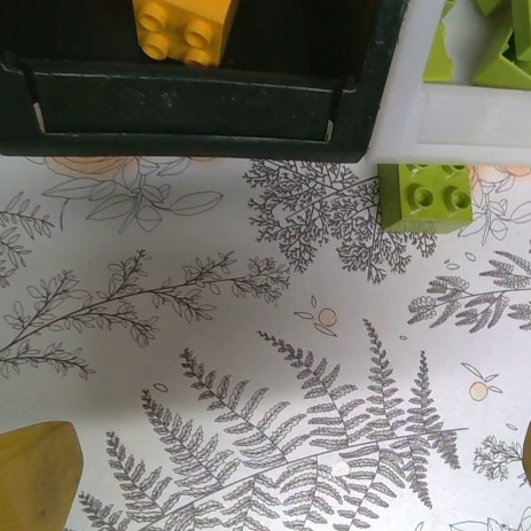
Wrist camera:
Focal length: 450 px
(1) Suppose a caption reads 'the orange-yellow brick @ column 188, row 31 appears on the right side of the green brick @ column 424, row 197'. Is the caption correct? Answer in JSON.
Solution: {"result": "no"}
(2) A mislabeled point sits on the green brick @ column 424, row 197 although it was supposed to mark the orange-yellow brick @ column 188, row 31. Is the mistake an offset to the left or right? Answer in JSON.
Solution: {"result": "right"}
